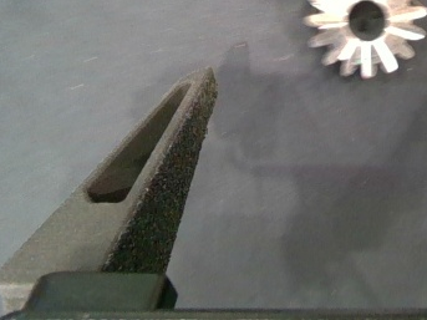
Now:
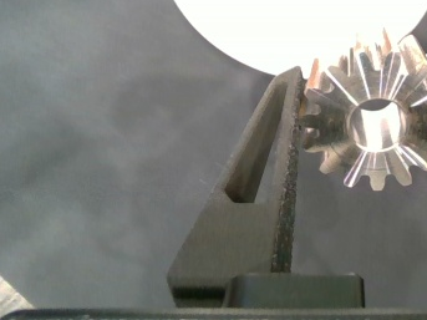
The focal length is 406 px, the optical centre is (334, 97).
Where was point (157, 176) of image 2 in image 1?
[26, 91]
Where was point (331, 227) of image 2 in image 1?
[257, 118]
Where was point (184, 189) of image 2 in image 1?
[64, 103]
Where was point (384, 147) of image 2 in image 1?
moved
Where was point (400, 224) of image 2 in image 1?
[344, 99]
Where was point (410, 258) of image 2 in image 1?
[368, 144]
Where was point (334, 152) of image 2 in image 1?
moved
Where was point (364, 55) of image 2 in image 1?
moved
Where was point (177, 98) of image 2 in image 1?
out of view
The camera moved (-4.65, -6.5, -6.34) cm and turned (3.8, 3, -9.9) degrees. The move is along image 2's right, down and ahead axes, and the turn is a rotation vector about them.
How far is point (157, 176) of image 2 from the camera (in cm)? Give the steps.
Same point in image 1: (26, 91)
Lens distortion: small
Without the rotation = (26, 91) rotated by (-3.8, -3, 9.9) degrees = (-4, 61)
Shift in x = -4 − 157 = -161 px
Pixels from centre = -4 − 334 = -338 px
Depth = (focal length × move right − pixels from centre × move ahead) / shift = (406 × (-4.65) − (-338) × (-6.34)) / (-161) = (-1887.9 − 2142.92) / (-161) = -4030.82 / (-161) = 25.0 cm
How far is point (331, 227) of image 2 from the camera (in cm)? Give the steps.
Same point in image 1: (257, 118)
Lens distortion: small
Without the rotation = (257, 118) rotated by (-3.8, -3, 9.9) degrees = (230, 130)
Shift in x = 230 − 331 = -101 px
Pixels from centre = 230 − 334 = -104 px
Depth = (focal length × move right − pixels from centre × move ahead) / shift = (406 × (-4.65) − (-104) × (-6.34)) / (-101) = (-1887.9 − 659.36) / (-101) = -2547.26 / (-101) = 25.2 cm
